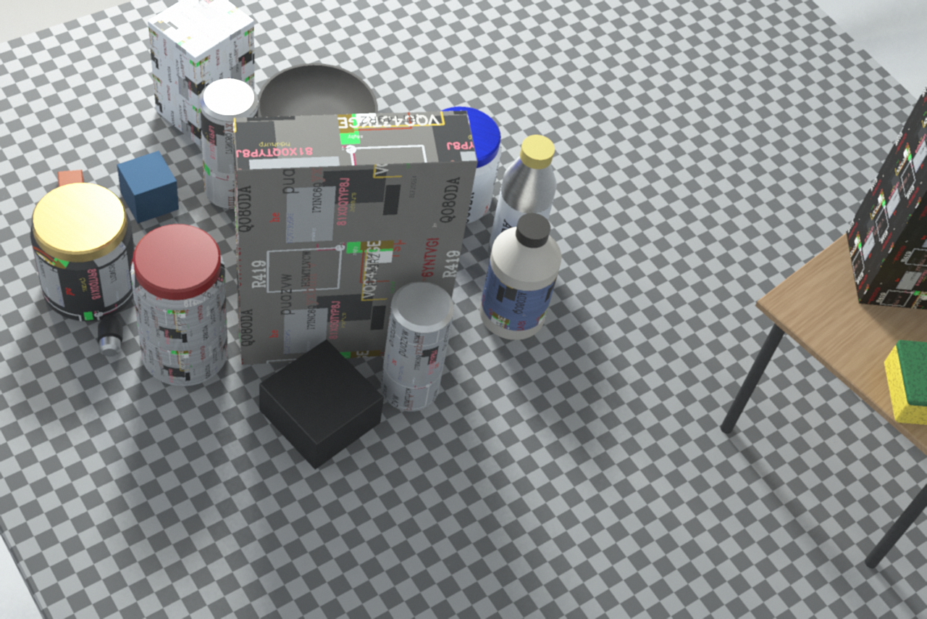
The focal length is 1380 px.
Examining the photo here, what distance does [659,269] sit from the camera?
1.383 meters

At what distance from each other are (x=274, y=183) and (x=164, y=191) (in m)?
0.299

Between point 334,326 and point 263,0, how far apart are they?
48.7cm

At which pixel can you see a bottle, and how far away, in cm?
(521, 279), 123.8 cm

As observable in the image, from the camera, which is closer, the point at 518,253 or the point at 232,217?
the point at 518,253

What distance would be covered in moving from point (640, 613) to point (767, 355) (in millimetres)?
243

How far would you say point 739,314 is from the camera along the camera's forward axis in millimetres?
1363

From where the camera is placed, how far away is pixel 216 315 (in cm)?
117.8

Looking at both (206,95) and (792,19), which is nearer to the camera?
(206,95)

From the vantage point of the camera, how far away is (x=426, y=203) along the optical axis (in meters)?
1.110

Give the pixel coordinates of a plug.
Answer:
[110,335]

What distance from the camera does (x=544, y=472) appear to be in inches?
48.54

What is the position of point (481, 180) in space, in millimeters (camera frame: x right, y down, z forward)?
(17, -124, 1333)

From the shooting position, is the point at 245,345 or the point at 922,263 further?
the point at 245,345

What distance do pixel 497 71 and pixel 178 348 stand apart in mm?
528

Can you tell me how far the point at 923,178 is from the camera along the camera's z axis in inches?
40.41

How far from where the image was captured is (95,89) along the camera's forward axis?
56.49 inches

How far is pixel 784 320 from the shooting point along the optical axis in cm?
111.8

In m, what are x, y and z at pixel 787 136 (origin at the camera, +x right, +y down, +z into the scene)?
(0.355, -0.189, 1.514)
